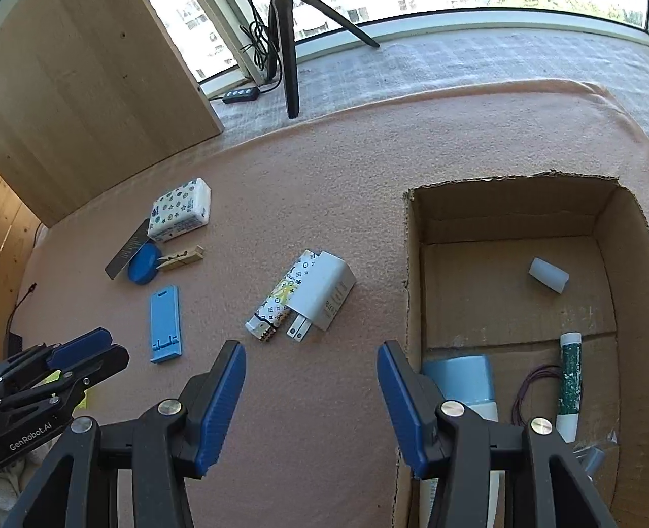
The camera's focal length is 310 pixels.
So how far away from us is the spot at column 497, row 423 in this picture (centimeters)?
7.2 centimeters
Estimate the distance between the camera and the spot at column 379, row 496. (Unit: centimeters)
16.5 centimeters
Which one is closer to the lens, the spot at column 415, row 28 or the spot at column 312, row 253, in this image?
the spot at column 312, row 253
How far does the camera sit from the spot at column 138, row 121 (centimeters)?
37.2 centimeters
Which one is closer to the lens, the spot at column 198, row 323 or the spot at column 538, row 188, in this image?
the spot at column 538, row 188
